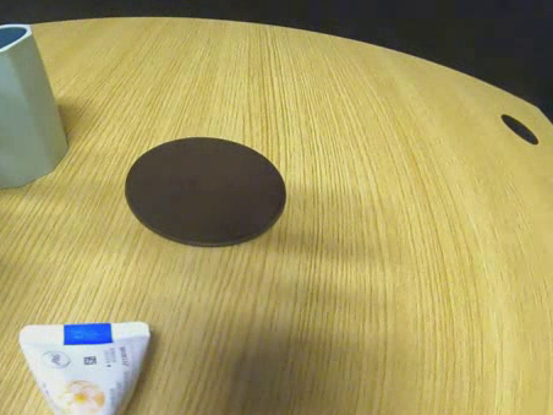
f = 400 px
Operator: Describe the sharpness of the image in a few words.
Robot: Slightly soft and grainy.
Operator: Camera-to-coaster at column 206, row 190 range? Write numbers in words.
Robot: Twenty-two centimetres
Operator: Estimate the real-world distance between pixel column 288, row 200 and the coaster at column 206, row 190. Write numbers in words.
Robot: Five centimetres
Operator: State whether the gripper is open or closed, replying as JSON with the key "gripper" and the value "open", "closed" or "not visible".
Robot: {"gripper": "not visible"}
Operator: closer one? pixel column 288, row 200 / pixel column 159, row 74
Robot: Pixel column 288, row 200
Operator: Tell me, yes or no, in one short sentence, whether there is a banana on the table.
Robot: No, there is no banana on the table.
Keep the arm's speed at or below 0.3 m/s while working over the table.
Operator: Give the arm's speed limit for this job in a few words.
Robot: 0.3 m/s
